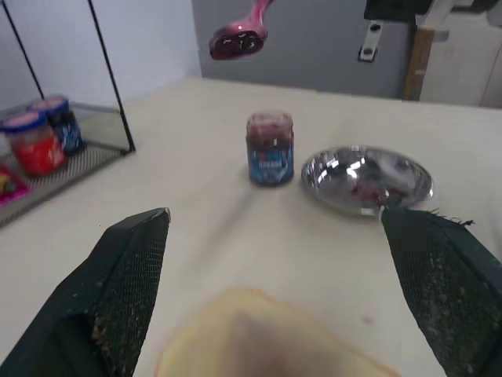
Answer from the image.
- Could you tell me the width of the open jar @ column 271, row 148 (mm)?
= 53
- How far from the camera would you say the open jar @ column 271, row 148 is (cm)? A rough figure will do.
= 34
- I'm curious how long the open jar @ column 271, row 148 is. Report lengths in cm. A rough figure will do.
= 9
